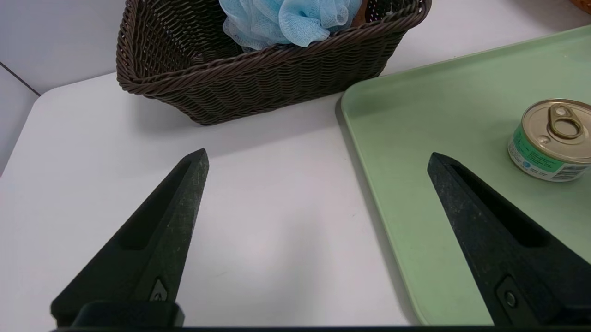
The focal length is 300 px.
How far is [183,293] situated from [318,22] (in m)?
0.26

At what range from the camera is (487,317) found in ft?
0.69

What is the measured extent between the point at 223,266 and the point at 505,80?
1.159 ft

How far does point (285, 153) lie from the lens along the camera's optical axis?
1.050 ft

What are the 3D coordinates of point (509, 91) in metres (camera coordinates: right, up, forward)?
(0.230, 0.082, 0.315)

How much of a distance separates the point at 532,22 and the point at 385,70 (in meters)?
0.20

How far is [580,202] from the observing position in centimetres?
24.3

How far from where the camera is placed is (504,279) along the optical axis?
77 mm

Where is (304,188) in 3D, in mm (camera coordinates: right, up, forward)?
(9, -21, 293)

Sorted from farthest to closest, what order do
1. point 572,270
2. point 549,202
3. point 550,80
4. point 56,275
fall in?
point 550,80 > point 56,275 > point 549,202 > point 572,270

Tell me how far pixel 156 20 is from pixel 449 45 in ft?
1.20

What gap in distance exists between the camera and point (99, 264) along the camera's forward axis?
68 mm

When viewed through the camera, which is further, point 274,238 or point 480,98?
point 480,98

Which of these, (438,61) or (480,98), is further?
(438,61)

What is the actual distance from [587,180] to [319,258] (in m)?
0.24

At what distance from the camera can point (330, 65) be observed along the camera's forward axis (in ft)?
0.97

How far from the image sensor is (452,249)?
0.24 meters

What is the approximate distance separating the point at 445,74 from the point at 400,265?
232 millimetres

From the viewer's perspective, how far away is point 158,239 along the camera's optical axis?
76 mm

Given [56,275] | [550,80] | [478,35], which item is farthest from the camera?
[478,35]

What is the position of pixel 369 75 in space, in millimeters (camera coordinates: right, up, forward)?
(85, 105, 340)

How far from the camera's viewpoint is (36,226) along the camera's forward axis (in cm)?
31.9
